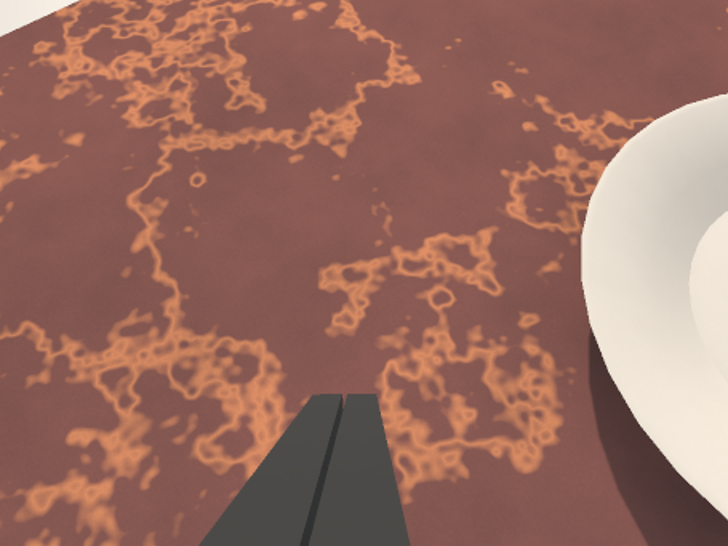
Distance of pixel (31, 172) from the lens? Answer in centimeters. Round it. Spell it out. Thirty centimetres
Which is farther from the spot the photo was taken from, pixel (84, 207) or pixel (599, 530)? Pixel (84, 207)
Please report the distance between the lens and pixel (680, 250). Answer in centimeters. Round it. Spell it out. Twenty-seven centimetres
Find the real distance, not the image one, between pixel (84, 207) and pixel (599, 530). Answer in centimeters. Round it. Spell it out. Twenty-two centimetres
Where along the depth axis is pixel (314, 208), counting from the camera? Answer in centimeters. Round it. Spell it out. Twenty-nine centimetres
